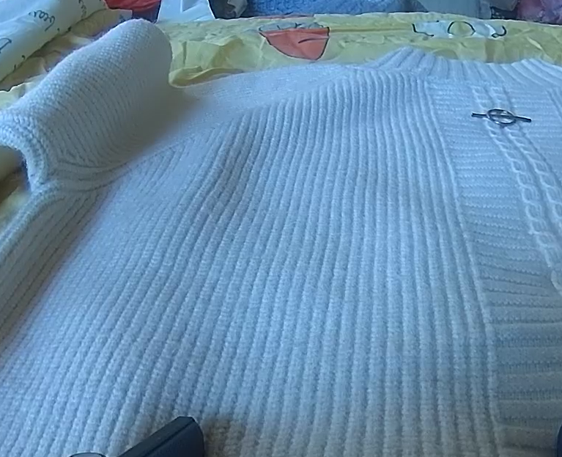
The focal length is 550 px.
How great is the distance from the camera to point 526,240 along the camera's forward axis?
0.676ft

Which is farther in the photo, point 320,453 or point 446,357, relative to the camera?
point 446,357

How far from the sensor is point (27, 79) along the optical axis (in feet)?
1.605

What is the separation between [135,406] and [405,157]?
0.599ft

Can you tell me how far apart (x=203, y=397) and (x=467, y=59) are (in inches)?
15.08

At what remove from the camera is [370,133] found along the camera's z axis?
0.301 metres

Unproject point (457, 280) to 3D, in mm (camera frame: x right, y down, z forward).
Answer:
(62, 18, 185)

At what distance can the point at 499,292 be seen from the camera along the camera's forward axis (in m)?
0.177

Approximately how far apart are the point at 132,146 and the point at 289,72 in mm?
147

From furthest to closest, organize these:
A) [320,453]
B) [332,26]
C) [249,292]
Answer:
[332,26]
[249,292]
[320,453]

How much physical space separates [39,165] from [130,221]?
0.052 meters

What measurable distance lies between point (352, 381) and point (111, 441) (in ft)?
0.237

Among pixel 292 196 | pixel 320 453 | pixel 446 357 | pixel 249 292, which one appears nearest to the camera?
pixel 320 453

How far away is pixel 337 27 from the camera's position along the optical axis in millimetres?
564

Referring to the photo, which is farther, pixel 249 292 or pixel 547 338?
pixel 249 292

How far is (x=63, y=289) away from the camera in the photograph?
0.204 metres

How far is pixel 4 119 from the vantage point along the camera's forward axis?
23.0 centimetres

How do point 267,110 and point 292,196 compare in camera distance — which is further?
point 267,110

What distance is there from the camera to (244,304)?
0.612 ft

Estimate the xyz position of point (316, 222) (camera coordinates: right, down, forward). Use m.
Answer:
(0.015, -0.002, 0.226)

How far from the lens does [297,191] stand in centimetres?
25.0

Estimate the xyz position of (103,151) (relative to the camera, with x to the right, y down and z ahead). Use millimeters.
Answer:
(-95, -42, 282)

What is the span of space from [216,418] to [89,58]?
0.225 meters
